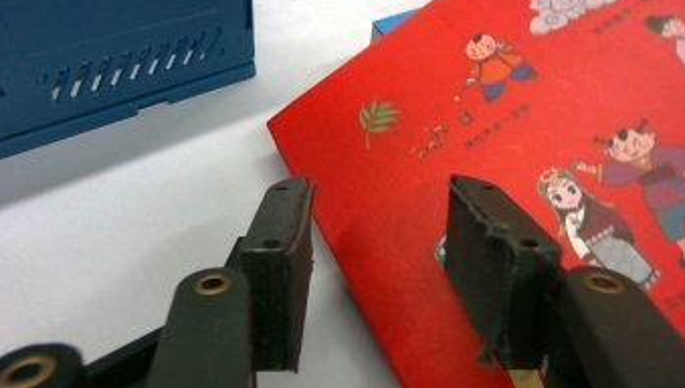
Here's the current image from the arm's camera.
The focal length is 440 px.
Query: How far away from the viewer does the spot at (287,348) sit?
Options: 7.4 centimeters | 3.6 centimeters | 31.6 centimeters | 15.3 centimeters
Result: 7.4 centimeters
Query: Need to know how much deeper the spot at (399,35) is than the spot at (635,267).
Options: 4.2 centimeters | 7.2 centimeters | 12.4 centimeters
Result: 4.2 centimeters
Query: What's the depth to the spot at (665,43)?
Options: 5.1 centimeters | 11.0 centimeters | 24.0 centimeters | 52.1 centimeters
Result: 11.0 centimeters
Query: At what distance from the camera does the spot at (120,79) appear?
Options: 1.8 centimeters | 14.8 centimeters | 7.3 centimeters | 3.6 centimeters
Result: 14.8 centimeters
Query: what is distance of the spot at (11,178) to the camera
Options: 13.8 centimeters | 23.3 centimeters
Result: 13.8 centimeters
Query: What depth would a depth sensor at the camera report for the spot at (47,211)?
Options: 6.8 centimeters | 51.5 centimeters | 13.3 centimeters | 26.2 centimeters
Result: 13.3 centimeters
